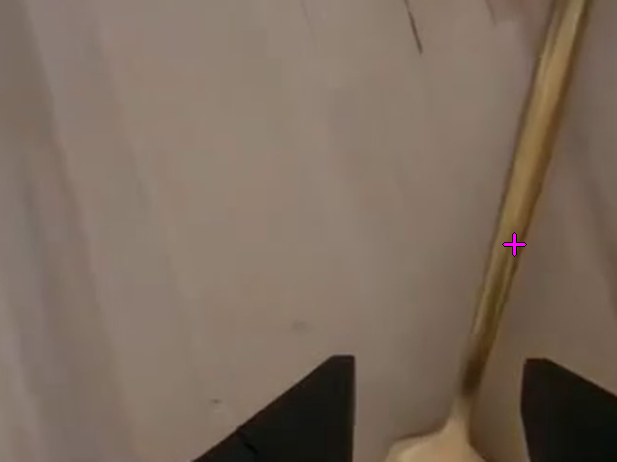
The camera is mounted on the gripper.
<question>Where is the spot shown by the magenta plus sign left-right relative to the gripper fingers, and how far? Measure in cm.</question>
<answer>right 1.5 centimetres</answer>
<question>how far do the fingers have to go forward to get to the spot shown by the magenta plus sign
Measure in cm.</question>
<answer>2.9 centimetres</answer>
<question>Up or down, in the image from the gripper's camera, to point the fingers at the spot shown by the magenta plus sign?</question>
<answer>up</answer>
